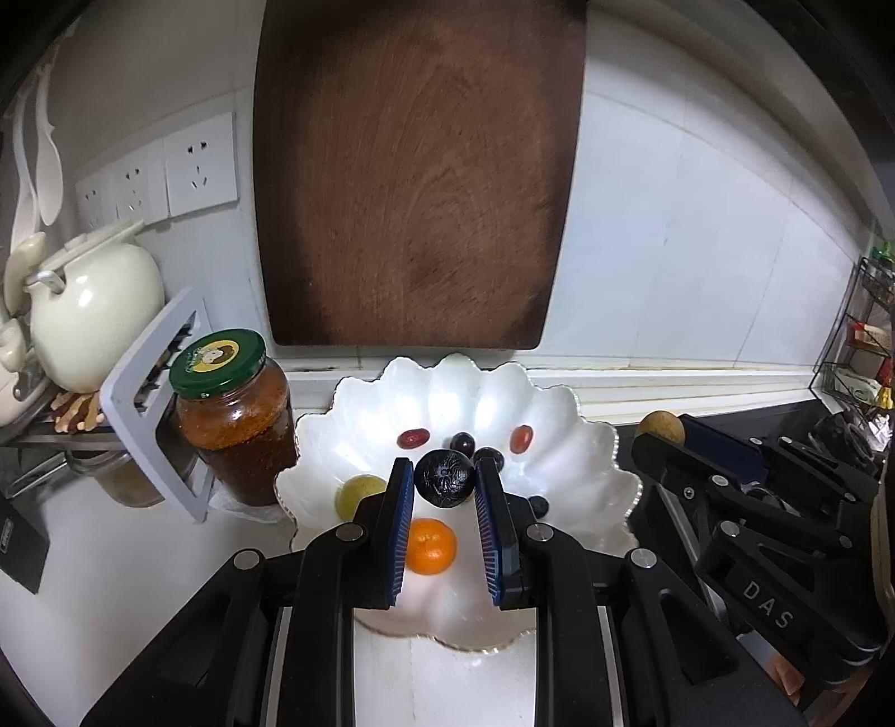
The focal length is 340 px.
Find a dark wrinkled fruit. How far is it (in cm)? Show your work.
Pixel: (443, 478)
Opposite edges: (444, 449), (444, 508)
Apparent size = 508 - 449 = 59 px
Actual size ≈ 2.2 cm
Distance from the camera = focal length · actual size / apparent size = 340 · 2.2 / 59 = 12.7 cm
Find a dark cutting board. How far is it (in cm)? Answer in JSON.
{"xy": [414, 179], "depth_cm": 23.8}
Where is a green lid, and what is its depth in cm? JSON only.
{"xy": [219, 364], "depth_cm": 20.9}
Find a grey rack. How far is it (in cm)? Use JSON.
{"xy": [151, 403], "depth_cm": 19.3}
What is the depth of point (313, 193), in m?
0.23
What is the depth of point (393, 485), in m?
0.10
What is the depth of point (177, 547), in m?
0.22
